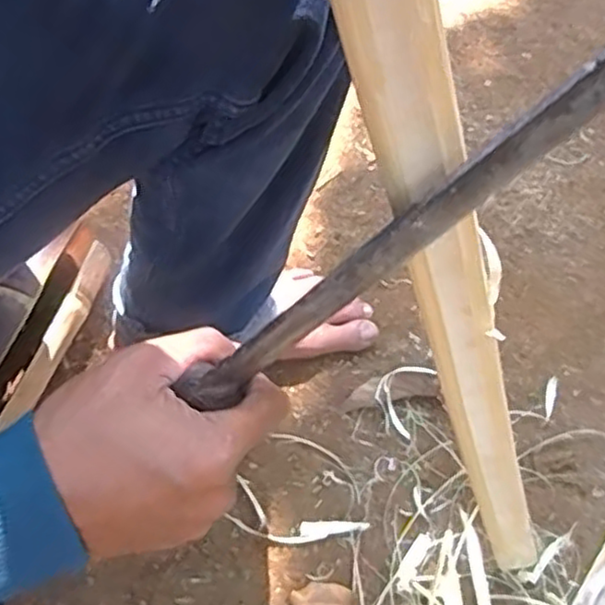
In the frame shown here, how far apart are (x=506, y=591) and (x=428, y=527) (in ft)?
0.26

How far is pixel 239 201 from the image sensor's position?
0.42m

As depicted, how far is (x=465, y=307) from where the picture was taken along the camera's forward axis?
1.073 feet

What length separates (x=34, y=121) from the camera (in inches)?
13.50

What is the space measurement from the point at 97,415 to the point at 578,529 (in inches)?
18.71

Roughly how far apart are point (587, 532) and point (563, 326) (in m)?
0.19

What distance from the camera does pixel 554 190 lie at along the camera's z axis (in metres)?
0.74

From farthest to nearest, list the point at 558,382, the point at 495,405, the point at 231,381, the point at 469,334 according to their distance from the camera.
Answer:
the point at 558,382, the point at 495,405, the point at 469,334, the point at 231,381

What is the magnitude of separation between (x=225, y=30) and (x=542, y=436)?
0.48 metres

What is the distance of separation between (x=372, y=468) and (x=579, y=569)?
0.19 m

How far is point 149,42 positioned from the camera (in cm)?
30.6

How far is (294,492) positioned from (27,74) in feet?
1.36

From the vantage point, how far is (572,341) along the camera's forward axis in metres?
0.68

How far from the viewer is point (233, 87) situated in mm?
320

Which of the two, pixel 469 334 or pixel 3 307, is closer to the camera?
pixel 469 334

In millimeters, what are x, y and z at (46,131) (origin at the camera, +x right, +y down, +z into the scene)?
(-125, -84, 346)

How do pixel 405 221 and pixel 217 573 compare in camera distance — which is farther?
pixel 217 573

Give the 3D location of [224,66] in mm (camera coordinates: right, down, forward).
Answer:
(-34, -105, 309)

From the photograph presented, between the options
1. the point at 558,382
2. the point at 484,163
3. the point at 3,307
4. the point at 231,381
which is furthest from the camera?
the point at 558,382

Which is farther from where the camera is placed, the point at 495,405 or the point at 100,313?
the point at 100,313

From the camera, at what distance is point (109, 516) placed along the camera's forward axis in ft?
0.93

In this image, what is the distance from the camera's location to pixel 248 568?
58.9 centimetres

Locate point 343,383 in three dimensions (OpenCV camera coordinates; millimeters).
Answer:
(39, 75, 653)
